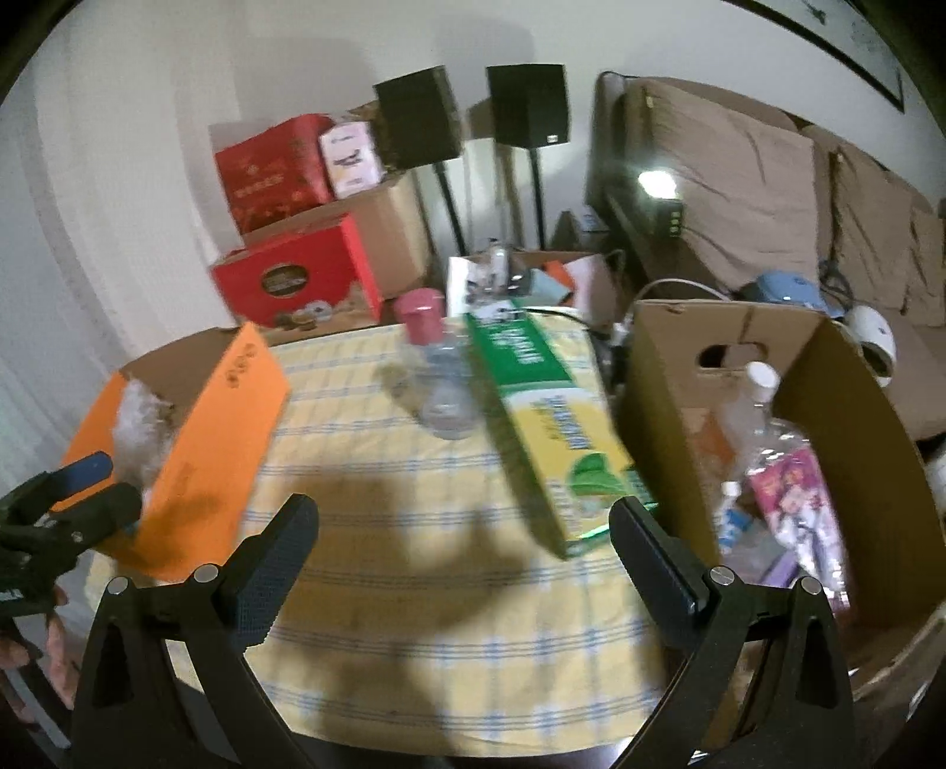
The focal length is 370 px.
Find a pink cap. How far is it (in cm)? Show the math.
Pixel: (418, 308)
Opposite edges: (418, 289), (419, 345)
Apparent span = √((419 − 418)² + (345 − 289)²) = 56 px
True span ≈ 3.5 cm
Depth = focal length × true span / apparent span = 370 × 3.5 / 56 = 23.1 cm
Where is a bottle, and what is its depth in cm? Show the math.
Pixel: (435, 356)
Opposite edges: (408, 371), (465, 357)
Apparent span = √((465 − 408)² + (371 − 357)²) = 59 px
True span ≈ 4.0 cm
Depth = focal length × true span / apparent span = 370 × 4.0 / 59 = 25.1 cm
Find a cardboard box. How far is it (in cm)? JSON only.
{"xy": [224, 383], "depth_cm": 26.1}
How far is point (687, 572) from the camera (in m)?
0.064
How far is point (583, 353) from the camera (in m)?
0.335
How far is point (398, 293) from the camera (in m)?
0.811
